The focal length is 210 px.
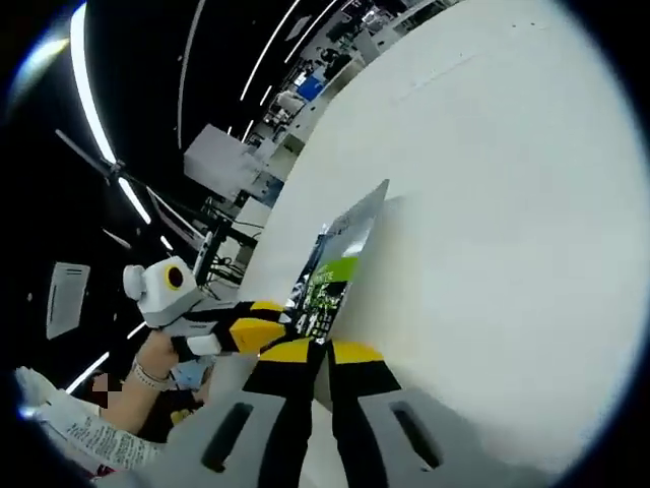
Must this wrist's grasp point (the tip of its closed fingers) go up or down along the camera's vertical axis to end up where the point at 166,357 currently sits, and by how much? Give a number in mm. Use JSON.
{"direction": "down", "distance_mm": 87}

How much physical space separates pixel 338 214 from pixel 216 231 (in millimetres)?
503

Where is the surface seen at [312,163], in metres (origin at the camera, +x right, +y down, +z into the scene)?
(-0.022, -0.186, 0.469)

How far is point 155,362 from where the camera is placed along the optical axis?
0.596 ft

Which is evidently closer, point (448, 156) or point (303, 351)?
point (303, 351)

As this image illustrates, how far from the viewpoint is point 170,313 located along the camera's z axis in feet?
0.585

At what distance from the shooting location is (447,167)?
124 mm

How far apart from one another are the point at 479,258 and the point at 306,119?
9.136ft

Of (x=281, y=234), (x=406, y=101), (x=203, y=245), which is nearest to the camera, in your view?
(x=406, y=101)

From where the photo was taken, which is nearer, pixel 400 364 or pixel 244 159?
pixel 400 364

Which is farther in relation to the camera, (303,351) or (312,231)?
(312,231)

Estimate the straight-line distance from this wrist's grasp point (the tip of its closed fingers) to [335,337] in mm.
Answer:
19

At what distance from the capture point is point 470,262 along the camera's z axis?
0.087 m

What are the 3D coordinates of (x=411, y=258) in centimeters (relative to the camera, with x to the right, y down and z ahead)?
(5.4, 0.9, 12.2)

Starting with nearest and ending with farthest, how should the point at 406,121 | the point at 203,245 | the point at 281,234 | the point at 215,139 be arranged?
the point at 406,121 < the point at 281,234 < the point at 203,245 < the point at 215,139

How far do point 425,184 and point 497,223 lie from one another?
67 millimetres

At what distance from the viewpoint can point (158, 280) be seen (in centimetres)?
17.8

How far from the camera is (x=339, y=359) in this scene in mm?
88

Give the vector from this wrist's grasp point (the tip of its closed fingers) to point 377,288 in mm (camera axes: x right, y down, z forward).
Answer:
(25, -27, 8)

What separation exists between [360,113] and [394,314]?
1.256ft

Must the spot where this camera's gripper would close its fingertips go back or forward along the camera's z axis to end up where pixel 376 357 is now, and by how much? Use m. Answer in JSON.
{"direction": "back", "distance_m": 0.042}

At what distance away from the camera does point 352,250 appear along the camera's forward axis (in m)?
0.140

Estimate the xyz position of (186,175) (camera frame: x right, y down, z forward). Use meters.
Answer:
(-3.185, -1.623, 4.148)

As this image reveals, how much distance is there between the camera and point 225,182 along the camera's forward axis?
3957mm

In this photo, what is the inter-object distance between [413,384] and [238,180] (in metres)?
4.475

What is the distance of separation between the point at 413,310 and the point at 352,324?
0.048 m

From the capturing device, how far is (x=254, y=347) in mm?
168
